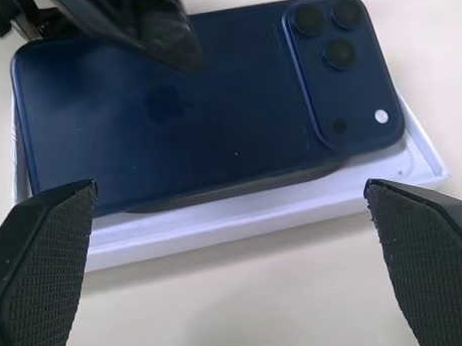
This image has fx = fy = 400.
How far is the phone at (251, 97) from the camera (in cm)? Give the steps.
Real size ≈ 16.1 cm
Opposite edges: (23, 136), (389, 74)
Apparent size = √((389 - 23)² + (136 - 74)²) = 371 px
Depth = focal length × real size / apparent size = 400 × 16.1 / 371 = 17.4 cm
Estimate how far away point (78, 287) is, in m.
0.084
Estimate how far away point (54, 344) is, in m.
0.071
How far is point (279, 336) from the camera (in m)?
0.145
